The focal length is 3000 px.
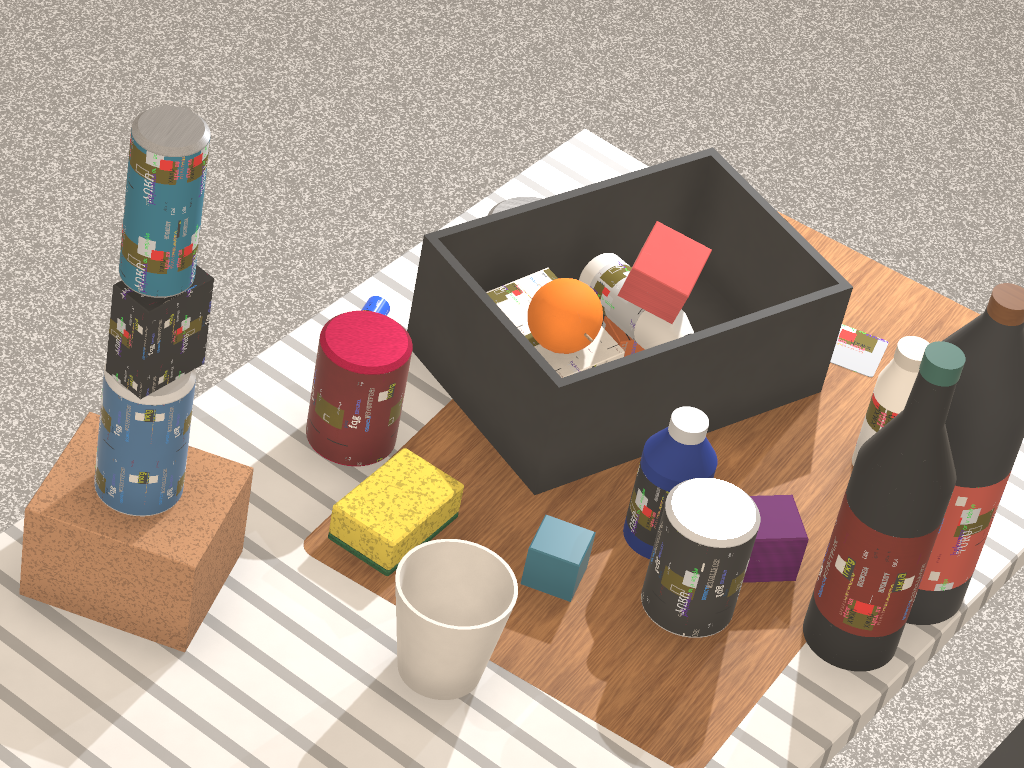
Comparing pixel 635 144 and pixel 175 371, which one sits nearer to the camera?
pixel 175 371

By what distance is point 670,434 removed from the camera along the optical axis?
2.335 meters

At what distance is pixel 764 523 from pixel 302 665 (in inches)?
15.34

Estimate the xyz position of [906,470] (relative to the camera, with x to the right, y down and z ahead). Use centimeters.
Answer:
(29.0, 6.4, 221.0)

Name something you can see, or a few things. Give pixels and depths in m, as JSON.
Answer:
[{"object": "block", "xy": [664, 272], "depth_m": 2.456}, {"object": "can", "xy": [700, 557], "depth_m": 2.277}]

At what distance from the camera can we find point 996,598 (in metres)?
3.750

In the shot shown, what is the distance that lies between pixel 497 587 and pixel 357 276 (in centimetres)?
179.9

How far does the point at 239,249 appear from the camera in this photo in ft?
13.174

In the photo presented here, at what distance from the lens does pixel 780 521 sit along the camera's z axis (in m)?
2.380

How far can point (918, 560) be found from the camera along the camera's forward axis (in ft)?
7.443

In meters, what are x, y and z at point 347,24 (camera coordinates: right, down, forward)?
(-0.242, -0.530, 4.426)

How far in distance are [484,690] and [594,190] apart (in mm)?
488

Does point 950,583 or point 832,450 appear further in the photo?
point 832,450

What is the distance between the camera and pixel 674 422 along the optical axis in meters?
2.328

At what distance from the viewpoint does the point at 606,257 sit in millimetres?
2562

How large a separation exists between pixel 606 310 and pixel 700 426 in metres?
0.244

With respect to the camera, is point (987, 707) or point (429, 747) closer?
point (429, 747)

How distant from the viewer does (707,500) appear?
2.298 m
